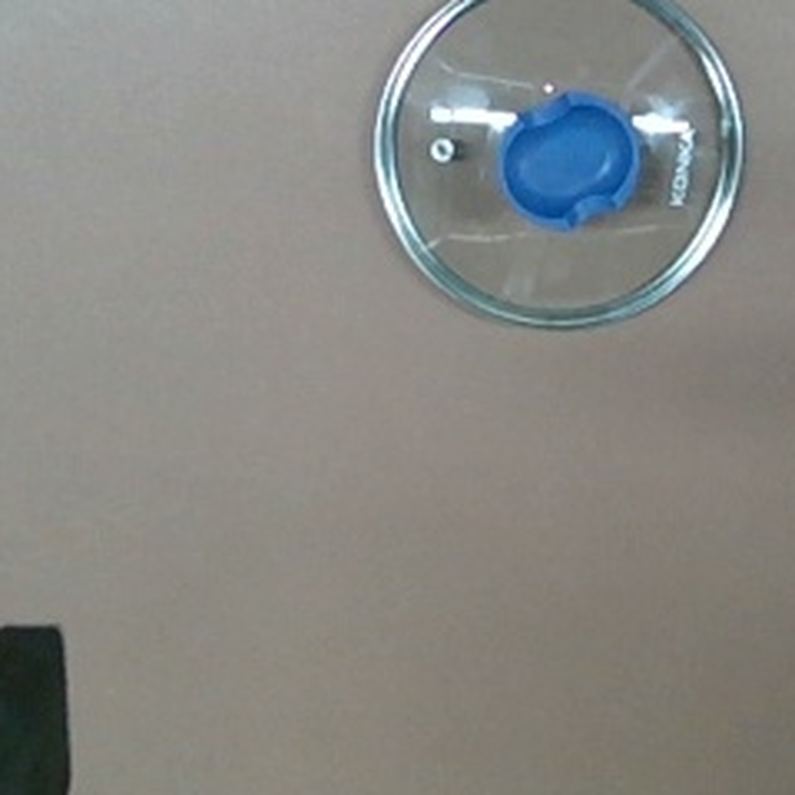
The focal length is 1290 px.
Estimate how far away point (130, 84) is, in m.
0.60
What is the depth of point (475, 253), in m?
0.62
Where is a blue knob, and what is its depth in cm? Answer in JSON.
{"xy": [571, 154], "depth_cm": 56.9}
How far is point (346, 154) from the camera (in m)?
0.61
